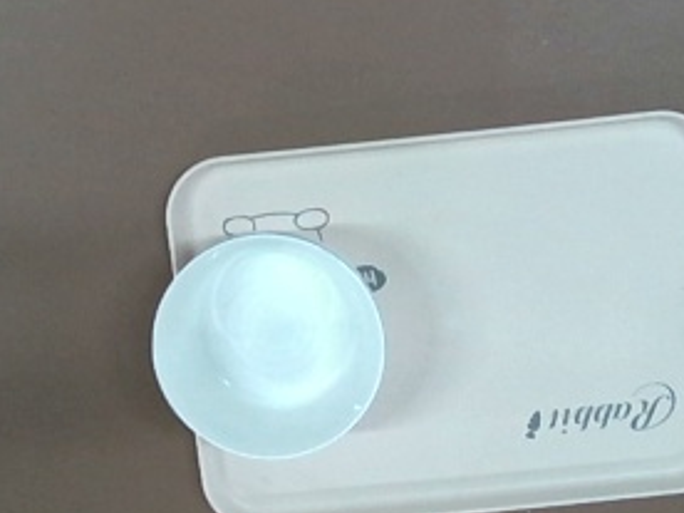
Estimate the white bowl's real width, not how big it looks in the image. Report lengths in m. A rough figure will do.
0.12
